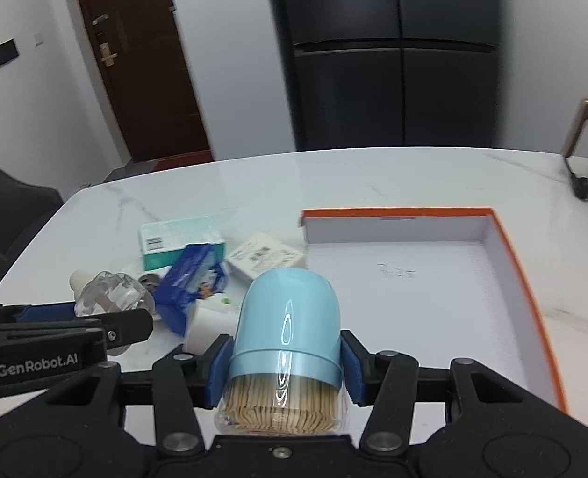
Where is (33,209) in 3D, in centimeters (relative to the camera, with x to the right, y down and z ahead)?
(-108.2, -14.0, 115.9)

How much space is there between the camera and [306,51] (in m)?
1.150

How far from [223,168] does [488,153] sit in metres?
0.484

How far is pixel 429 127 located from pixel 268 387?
139.6 cm

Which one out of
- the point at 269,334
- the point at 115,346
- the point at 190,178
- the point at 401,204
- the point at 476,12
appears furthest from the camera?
the point at 476,12

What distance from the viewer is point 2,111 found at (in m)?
1.263

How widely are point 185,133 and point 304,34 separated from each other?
140.7 cm

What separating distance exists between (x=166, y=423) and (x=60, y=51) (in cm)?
251.5

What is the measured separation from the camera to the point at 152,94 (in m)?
2.089

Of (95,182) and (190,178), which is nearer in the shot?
(190,178)

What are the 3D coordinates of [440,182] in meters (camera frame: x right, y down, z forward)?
(0.221, -0.087, 0.494)

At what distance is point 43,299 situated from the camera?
1.348 feet

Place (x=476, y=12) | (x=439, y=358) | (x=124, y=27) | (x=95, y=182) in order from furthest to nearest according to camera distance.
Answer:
1. (x=95, y=182)
2. (x=124, y=27)
3. (x=476, y=12)
4. (x=439, y=358)

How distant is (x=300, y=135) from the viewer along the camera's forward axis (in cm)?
139.2

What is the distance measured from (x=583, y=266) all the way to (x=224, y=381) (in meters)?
0.441

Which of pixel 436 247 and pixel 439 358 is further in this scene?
pixel 436 247

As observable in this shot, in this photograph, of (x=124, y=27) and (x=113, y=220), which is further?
(x=124, y=27)

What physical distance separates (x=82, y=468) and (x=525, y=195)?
57.1cm

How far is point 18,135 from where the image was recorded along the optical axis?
1.405 metres

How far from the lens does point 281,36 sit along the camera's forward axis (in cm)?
113.2

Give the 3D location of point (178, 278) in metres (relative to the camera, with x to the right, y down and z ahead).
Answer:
(-0.110, 0.038, 0.320)

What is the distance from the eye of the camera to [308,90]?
48.60 inches

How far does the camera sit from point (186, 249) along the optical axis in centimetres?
35.7
